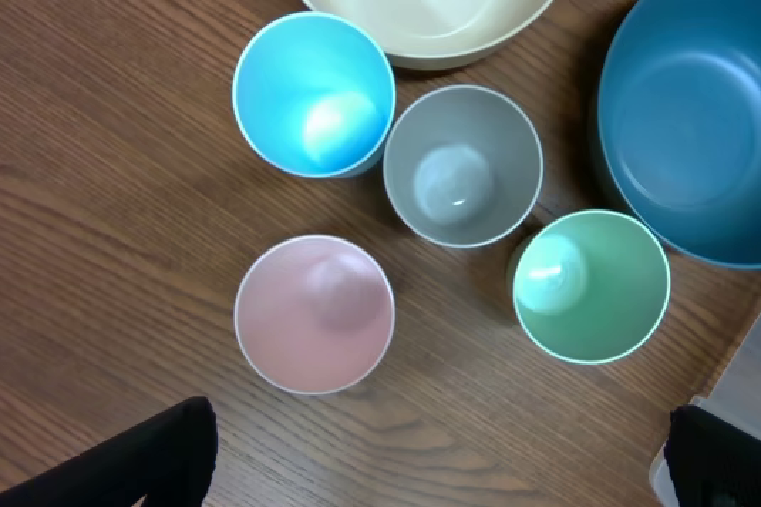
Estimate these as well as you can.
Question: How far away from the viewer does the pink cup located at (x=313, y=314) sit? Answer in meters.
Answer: 0.293 meters

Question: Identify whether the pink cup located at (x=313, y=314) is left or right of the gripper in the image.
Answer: Left

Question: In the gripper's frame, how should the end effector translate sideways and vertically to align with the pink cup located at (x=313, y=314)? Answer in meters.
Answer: 0.084 meters to the left, 0.088 meters down

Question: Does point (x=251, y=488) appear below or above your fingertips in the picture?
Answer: Below

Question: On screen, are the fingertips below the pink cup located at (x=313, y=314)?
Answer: Yes

